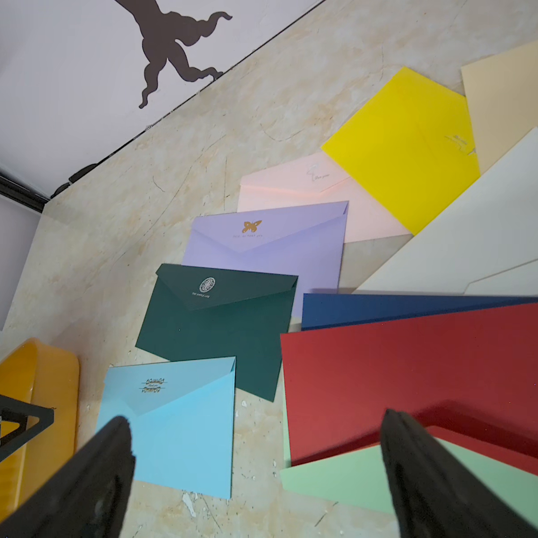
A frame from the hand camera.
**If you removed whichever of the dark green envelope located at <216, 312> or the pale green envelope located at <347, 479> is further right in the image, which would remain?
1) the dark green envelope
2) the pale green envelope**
1) the dark green envelope

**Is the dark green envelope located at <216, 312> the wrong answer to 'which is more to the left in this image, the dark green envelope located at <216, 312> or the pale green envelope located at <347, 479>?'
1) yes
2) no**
2) no

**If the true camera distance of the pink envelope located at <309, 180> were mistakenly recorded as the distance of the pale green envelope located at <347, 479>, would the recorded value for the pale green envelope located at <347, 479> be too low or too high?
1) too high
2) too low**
1) too high

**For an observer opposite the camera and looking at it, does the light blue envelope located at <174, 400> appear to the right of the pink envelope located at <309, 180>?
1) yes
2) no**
1) yes

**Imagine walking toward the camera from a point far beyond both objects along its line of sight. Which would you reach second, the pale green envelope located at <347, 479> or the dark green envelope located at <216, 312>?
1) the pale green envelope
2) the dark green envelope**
1) the pale green envelope

